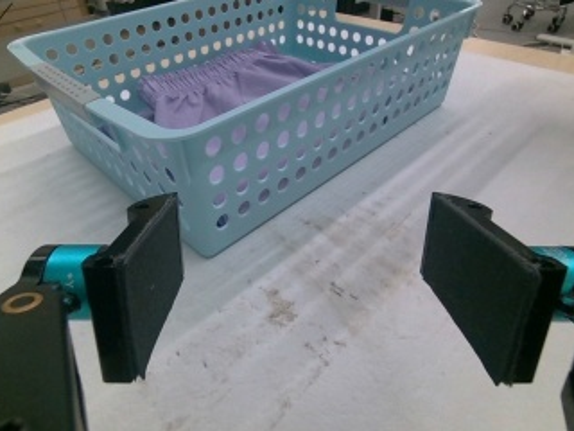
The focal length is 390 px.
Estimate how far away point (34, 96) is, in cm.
203.4
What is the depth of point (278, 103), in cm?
18.8
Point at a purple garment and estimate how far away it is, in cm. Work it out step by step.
Pixel: (225, 81)
Edges: (152, 106), (305, 61)
Apparent span = √((305 - 152)² + (106 - 61)²) = 159 px
Physical span ≈ 14.3 cm
Distance = focal length · physical span / apparent span = 390 · 14.3 / 159 = 35.1 cm
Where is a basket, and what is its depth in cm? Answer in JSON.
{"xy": [266, 153], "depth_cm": 20.6}
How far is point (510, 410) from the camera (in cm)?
15.3
